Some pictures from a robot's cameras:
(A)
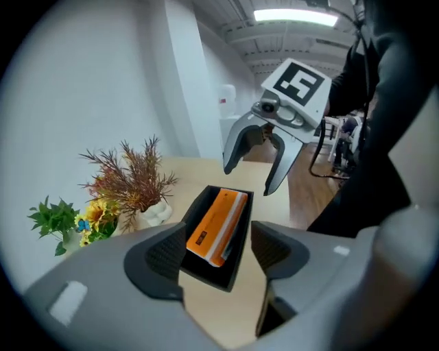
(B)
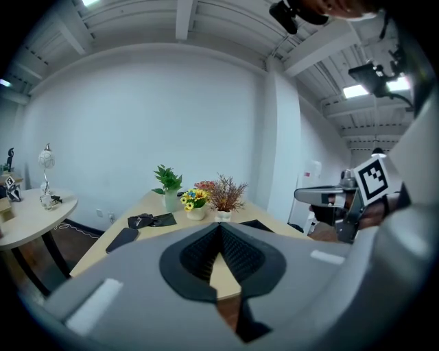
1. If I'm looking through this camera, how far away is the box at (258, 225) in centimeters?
44.1cm
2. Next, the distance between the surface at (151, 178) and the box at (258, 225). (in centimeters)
104.9cm
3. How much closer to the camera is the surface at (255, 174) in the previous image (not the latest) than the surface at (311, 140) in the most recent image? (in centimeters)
121.9cm
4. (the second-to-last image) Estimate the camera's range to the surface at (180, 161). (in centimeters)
64.5cm
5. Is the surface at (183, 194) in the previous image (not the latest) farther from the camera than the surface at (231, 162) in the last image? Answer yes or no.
no
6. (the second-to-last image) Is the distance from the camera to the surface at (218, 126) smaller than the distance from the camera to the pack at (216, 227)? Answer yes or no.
no
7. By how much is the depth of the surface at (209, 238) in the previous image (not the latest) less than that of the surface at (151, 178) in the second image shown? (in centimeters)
80.0cm
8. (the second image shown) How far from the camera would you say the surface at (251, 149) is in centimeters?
127.1cm
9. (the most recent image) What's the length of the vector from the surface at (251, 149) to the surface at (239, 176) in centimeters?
37.7cm
